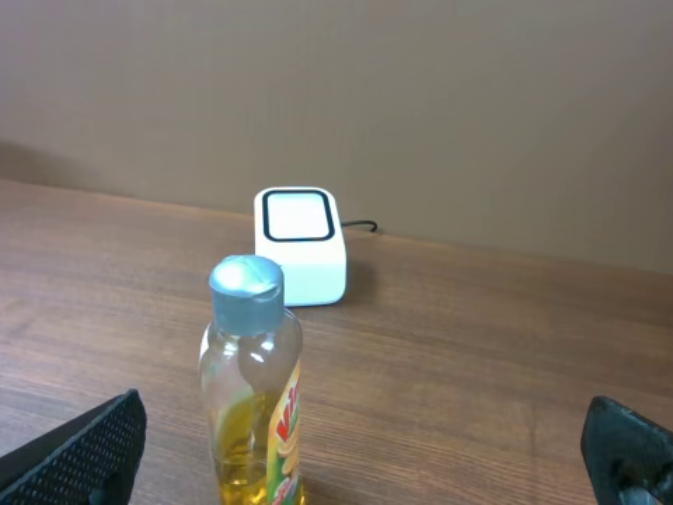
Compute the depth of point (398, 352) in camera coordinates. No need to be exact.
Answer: About 16 inches.
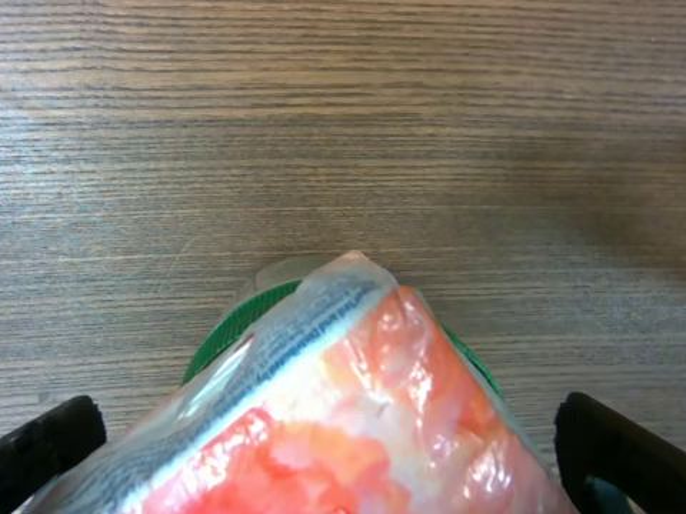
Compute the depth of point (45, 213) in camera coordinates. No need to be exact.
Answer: About 6 inches.
